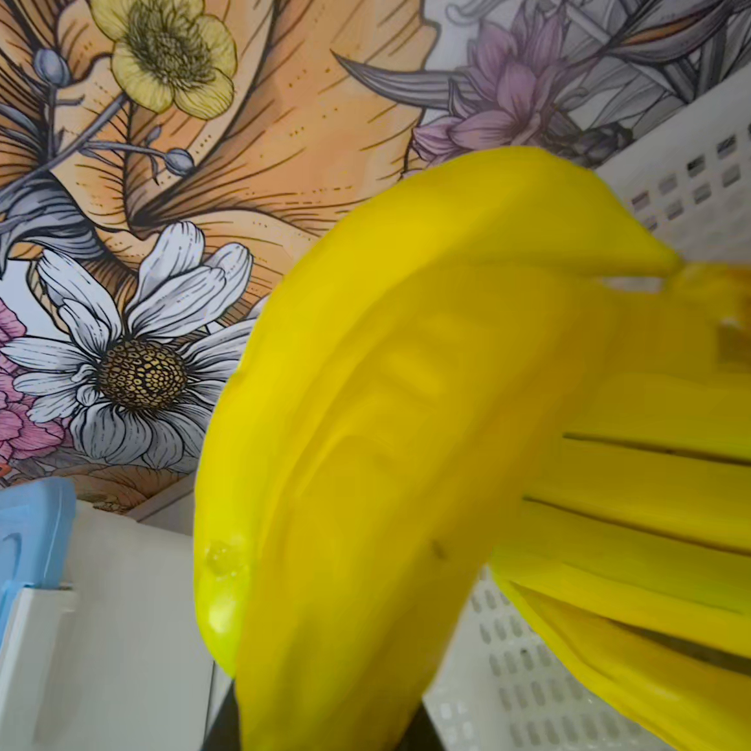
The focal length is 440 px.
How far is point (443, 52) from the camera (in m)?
0.222
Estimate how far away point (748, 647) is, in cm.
15.2
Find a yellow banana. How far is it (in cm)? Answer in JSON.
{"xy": [625, 575], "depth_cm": 17.0}
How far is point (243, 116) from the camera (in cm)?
23.6
